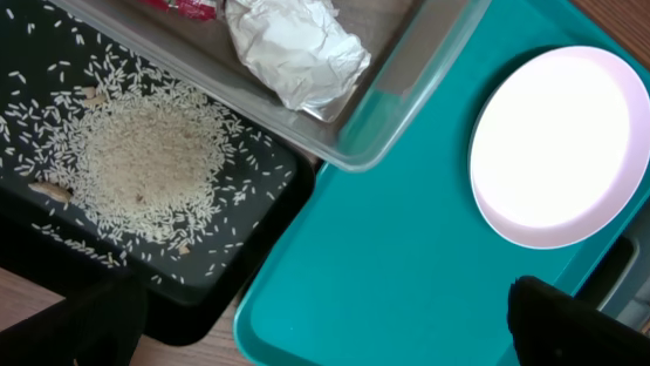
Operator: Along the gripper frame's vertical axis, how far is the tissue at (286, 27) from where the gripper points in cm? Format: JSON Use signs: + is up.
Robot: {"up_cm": 3.8}
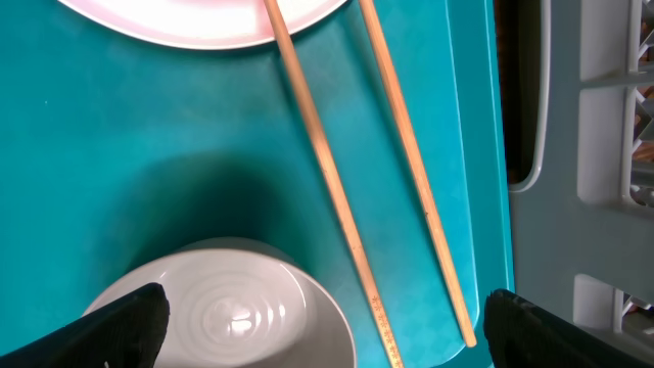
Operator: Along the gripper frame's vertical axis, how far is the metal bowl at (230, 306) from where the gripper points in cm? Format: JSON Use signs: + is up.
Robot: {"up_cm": -6.1}
